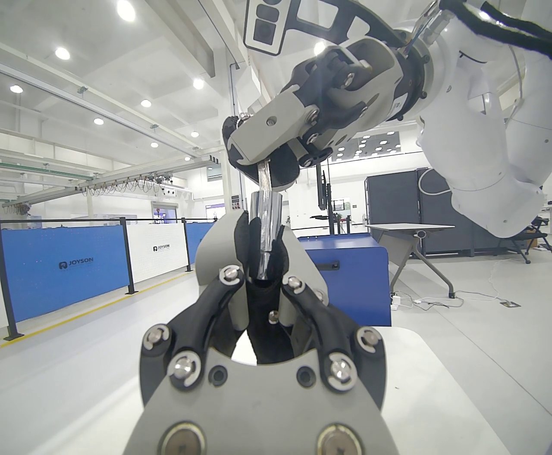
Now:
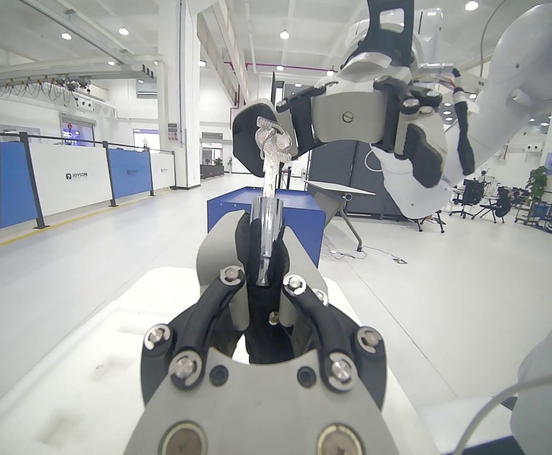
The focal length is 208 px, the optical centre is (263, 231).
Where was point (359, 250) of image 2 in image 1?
[451, 296]
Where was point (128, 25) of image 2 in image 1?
[198, 129]
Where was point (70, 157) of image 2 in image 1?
[157, 233]
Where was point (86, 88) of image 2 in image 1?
[169, 180]
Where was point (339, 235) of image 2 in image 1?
[422, 281]
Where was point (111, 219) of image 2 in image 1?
[187, 282]
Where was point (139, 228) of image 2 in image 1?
hidden
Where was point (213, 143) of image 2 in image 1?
hidden
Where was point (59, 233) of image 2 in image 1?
[145, 297]
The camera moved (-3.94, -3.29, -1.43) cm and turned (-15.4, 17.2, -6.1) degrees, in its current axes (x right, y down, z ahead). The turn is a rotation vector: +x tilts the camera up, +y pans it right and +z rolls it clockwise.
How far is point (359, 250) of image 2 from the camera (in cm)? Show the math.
Same point in image 1: (451, 296)
Lens distortion: too large to triangulate
Depth by eye: about 261.5 cm
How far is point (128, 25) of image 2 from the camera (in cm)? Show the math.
Same point in image 1: (198, 129)
Lens distortion: too large to triangulate
Depth by eye: about 391.8 cm
